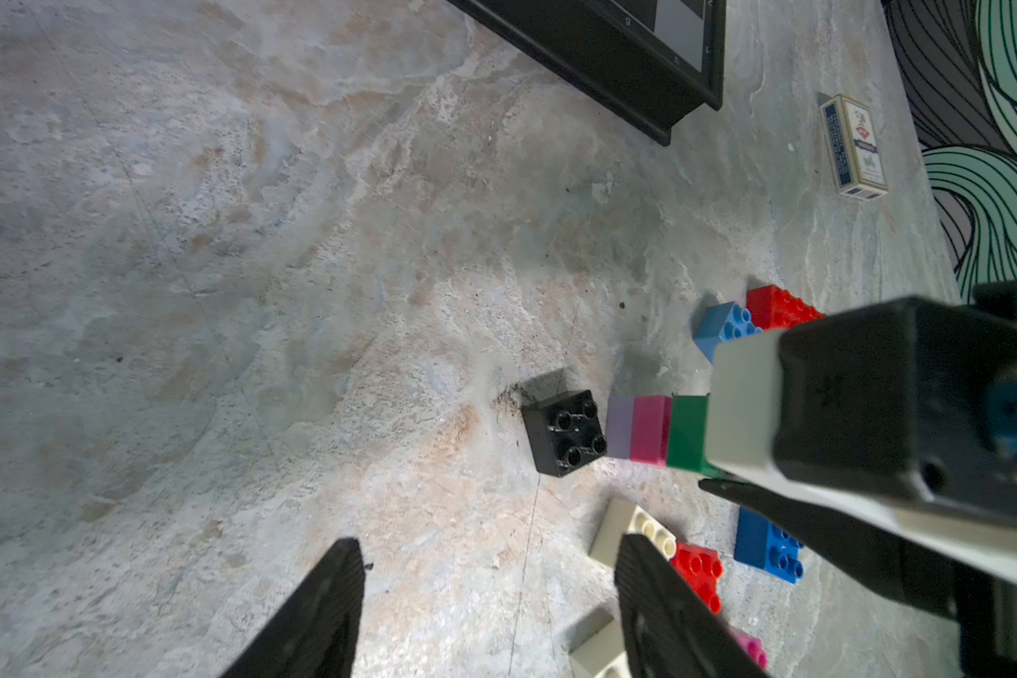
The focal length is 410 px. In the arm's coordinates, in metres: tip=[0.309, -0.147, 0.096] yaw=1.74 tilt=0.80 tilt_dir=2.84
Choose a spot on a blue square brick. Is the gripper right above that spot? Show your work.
Blue square brick: pixel (726, 325)
Where the gripper would land: (400, 494)
Gap right in the image ≈ 0.203 m
Gap up in the image ≈ 0.084 m
Image right, in the arm's axes = (cos(yaw), sin(yaw)) = (cos(1.74), sin(1.74)) = (-0.168, 0.986)
Image up, in the arm's axes = (-sin(yaw), cos(yaw)) = (-0.986, -0.168)
Move = gap right × image right + gap up × image up = 0.203 × (-0.168, 0.986) + 0.084 × (-0.986, -0.168) = (-0.117, 0.186) m
Goal = tip + move = (0.309, -0.147) + (-0.117, 0.186) = (0.192, 0.039) m
Length of the move = √((-0.117)² + 0.186²) = 0.220 m
Lined up (within 0.02 m)? 0.220 ≥ 0.02, so no
